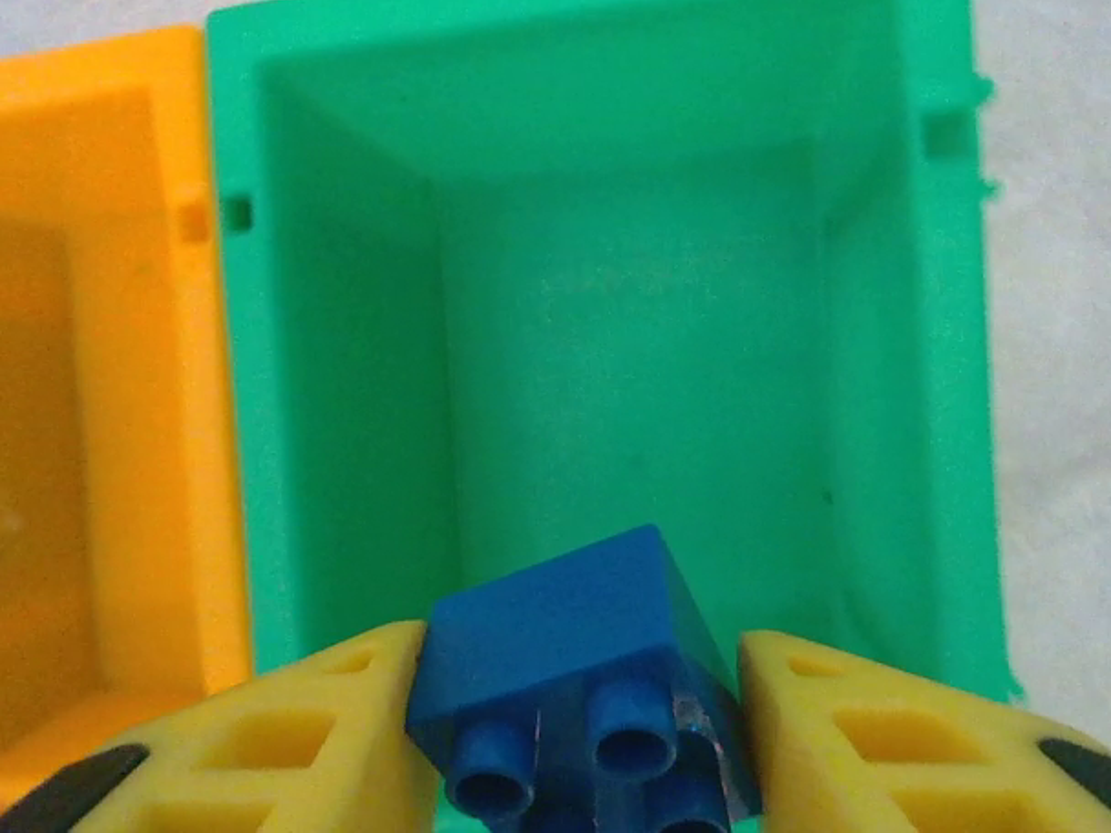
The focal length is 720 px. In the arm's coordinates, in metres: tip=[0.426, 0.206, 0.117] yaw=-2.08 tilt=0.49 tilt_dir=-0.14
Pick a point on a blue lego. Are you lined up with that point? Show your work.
Blue lego: pixel (574, 706)
Spot straight below the gripper: (587, 667)
Offset right in the picture ≈ 0.003 m
Offset up in the picture ≈ 0.004 m
Picture right, in the arm's axes = (cos(yaw), sin(yaw)) = (cos(-2.08), sin(-2.08)) = (-0.487, -0.873)
Picture up, in the arm's axes = (-sin(yaw), cos(yaw)) = (0.873, -0.487)
Move = offset right × picture right + offset up × picture up = 0.003 × (-0.487, -0.873) + 0.004 × (0.873, -0.487) = (0.002, -0.005) m
New position = tip + move = (0.426, 0.206) + (0.002, -0.005) = (0.428, 0.201) m
Length of the move = √(0.002² + (-0.005)²) = 0.005 m
Lined up (within 0.02 m)? 0.005 < 0.02, so yes
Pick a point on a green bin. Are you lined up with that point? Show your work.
Green bin: pixel (603, 240)
Spot straight below the gripper: (587, 667)
Offset right in the picture ≈ -0.012 m (measured in the arm's xy plane; from this camera angle, the point appears right of the landing spot)
Offset up in the picture ≈ 0.076 m
Picture right, in the arm's axes = (cos(yaw), sin(yaw)) = (cos(-2.08), sin(-2.08)) = (-0.487, -0.873)
Picture up, in the arm's axes = (-sin(yaw), cos(yaw)) = (0.873, -0.487)
Move = offset right × picture right + offset up × picture up = -0.012 × (-0.487, -0.873) + 0.076 × (0.873, -0.487) = (0.072, -0.027) m
New position = tip + move = (0.426, 0.206) + (0.072, -0.027) = (0.498, 0.179) m
Length of the move = √(0.072² + (-0.027)²) = 0.077 m
Lined up (within 0.02 m)? 0.077 ≥ 0.02, so no
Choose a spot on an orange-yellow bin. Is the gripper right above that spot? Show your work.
Orange-yellow bin: pixel (123, 627)
Spot straight below the gripper: (587, 667)
Offset right in the picture ≈ -0.163 m
Offset up in the picture ≈ -0.035 m (measured in the arm's xy plane; from this camera angle, the point appears above the landing spot)
Picture right, in the arm's axes = (cos(yaw), sin(yaw)) = (cos(-2.08), sin(-2.08)) = (-0.487, -0.873)
Picture up, in the arm's axes = (-sin(yaw), cos(yaw)) = (0.873, -0.487)
Move = offset right × picture right + offset up × picture up = -0.163 × (-0.487, -0.873) + (-0.035) × (0.873, -0.487) = (0.049, 0.159) m
New position = tip + move = (0.426, 0.206) + (0.049, 0.159) = (0.475, 0.365) m
Length of the move = √(0.049² + 0.159²) = 0.166 m
Lined up (within 0.02 m)? 0.166 ≥ 0.02, so no
